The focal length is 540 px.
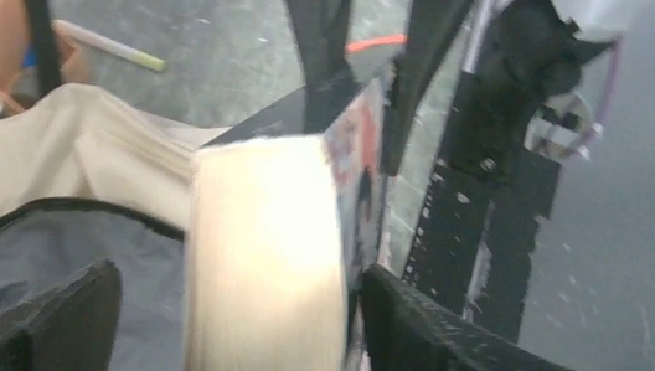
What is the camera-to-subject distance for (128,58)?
53.7 cm

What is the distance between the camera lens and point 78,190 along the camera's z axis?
41.8 cm

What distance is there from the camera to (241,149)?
0.294ft

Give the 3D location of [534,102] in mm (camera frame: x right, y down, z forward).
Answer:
(198, -80, 551)

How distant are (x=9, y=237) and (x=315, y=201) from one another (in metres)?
0.361

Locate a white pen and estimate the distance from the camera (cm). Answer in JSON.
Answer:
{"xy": [114, 45], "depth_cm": 53.6}

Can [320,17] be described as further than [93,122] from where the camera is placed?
No

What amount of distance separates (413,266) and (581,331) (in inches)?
6.53

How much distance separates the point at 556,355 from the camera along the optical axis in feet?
1.670

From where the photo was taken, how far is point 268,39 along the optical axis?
0.579 metres

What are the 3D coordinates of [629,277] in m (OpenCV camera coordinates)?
(0.291, 0.090, 0.553)

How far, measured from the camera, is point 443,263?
52.1cm

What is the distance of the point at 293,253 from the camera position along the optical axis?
91 millimetres

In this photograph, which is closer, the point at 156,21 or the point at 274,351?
the point at 274,351

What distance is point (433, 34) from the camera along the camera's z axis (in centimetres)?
17.3

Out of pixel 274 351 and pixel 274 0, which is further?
pixel 274 0

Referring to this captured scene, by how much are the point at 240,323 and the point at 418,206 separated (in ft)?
1.510

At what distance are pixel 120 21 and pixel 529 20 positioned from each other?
396 millimetres
